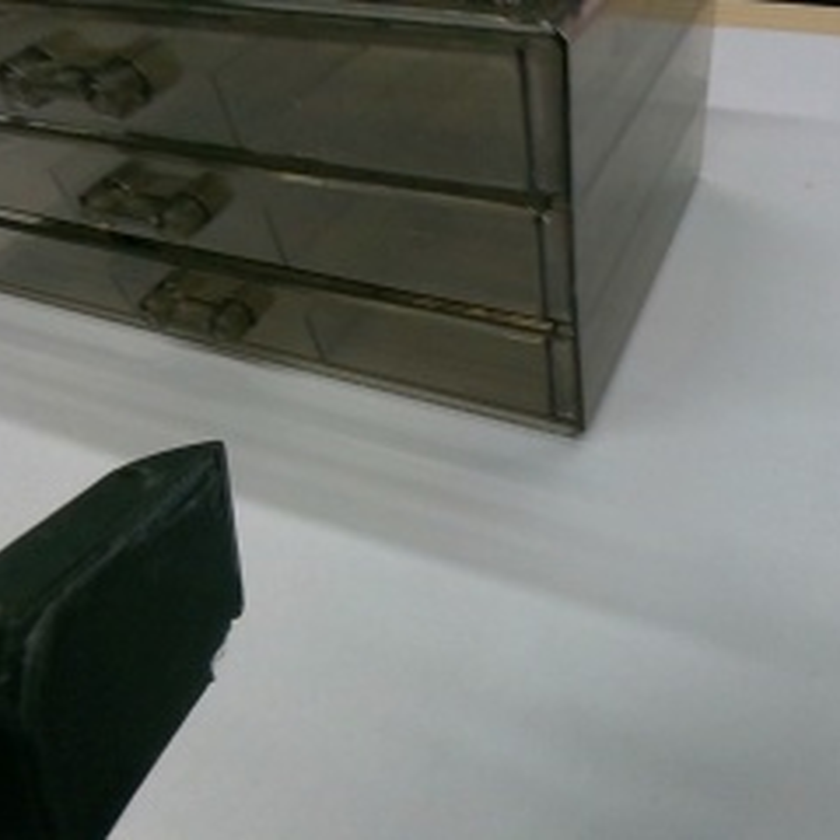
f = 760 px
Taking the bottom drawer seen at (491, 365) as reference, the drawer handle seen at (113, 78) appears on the left side in the photo.
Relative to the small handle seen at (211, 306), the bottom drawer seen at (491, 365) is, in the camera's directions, 8.1 cm to the right, 1.9 cm down and 2.0 cm back.
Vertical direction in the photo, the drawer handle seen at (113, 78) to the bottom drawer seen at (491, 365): down.
